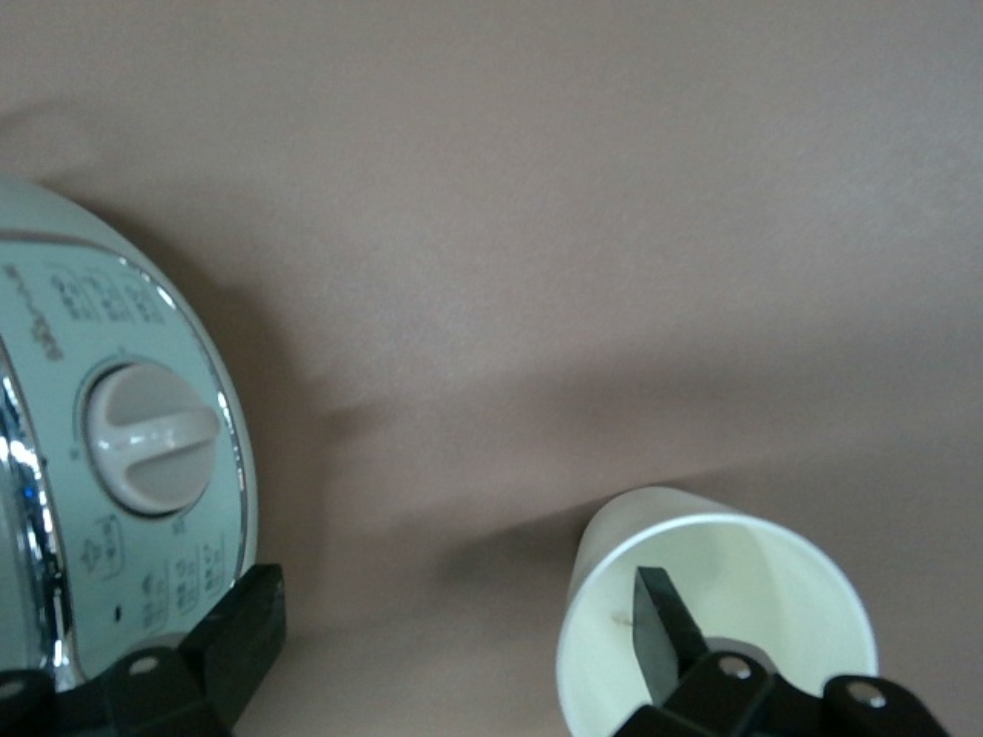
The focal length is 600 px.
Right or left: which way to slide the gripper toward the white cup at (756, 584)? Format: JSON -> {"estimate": "right"}
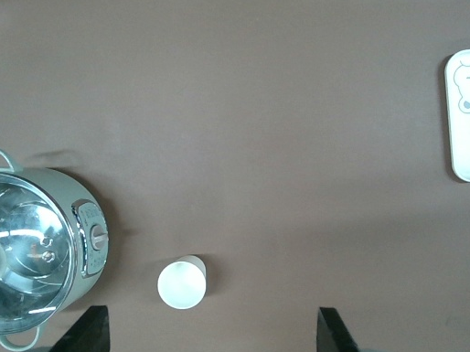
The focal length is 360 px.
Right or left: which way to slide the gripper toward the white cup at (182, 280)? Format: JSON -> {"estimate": "left"}
